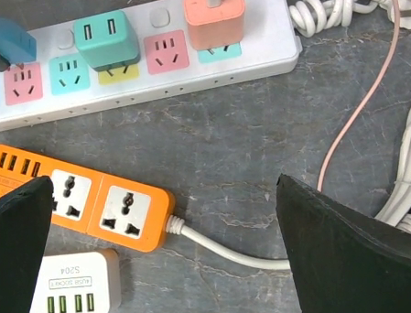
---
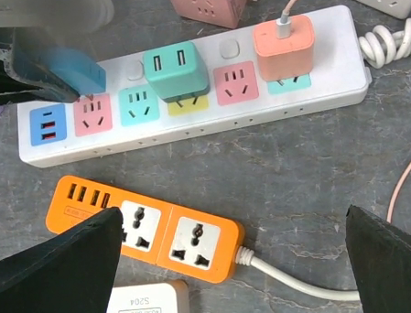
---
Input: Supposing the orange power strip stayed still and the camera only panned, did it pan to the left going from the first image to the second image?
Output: yes
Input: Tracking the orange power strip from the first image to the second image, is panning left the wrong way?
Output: yes
